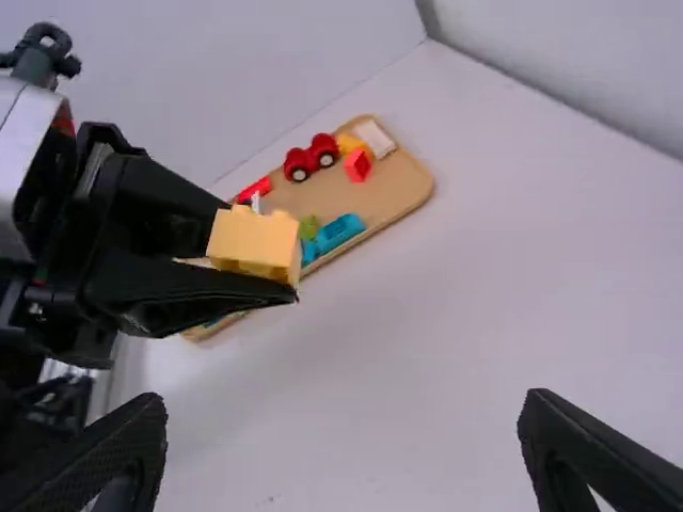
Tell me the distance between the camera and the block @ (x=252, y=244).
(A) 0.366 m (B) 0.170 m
B
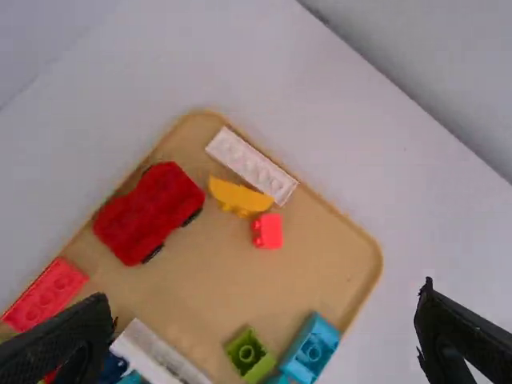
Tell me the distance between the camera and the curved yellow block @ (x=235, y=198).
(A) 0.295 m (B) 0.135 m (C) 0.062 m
A
